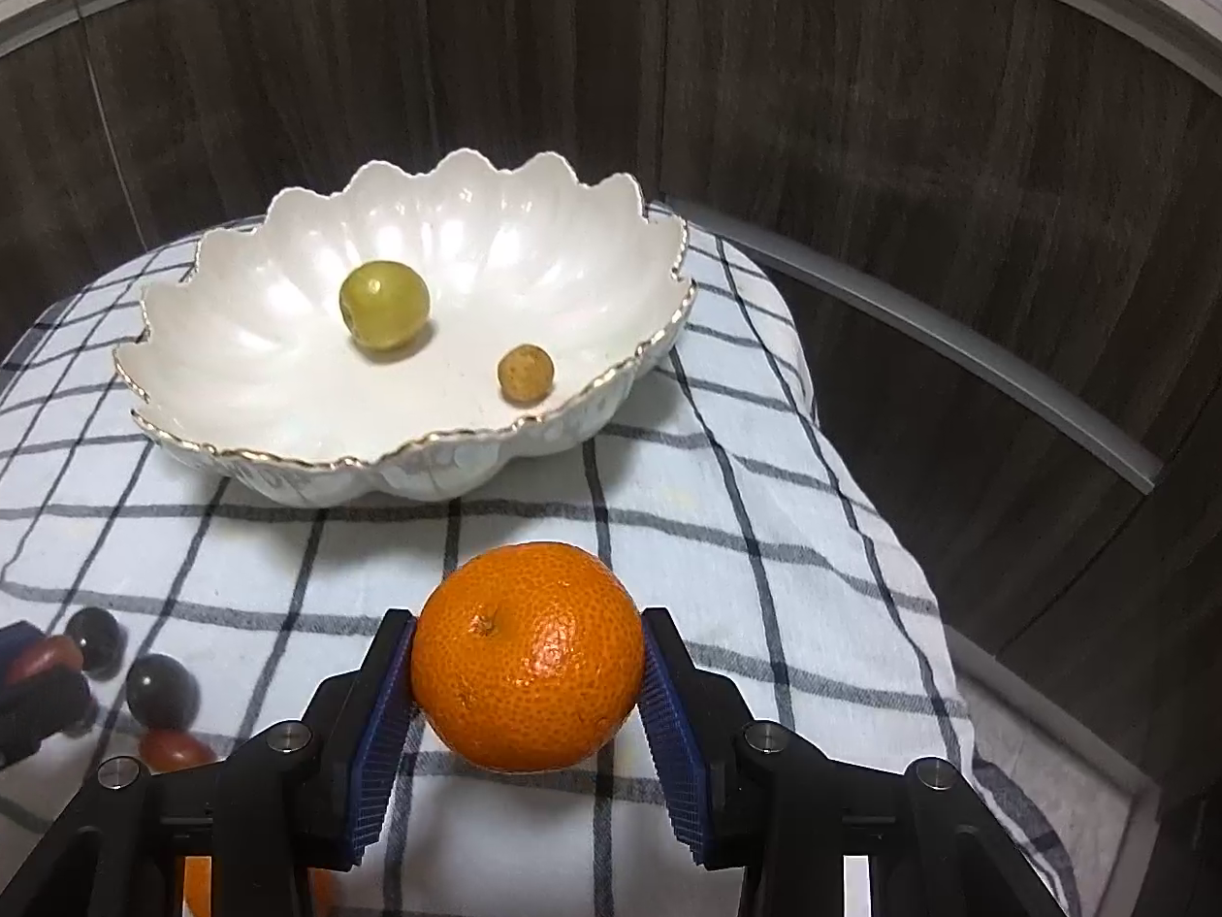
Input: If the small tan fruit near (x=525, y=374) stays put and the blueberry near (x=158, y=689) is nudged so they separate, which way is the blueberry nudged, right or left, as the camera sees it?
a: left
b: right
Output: a
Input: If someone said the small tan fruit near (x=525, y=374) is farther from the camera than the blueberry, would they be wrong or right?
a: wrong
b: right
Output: b
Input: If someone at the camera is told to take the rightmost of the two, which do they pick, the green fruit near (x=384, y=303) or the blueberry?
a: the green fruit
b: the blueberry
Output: a
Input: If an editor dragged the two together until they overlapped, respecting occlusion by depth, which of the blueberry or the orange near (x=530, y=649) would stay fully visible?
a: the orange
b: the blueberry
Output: a
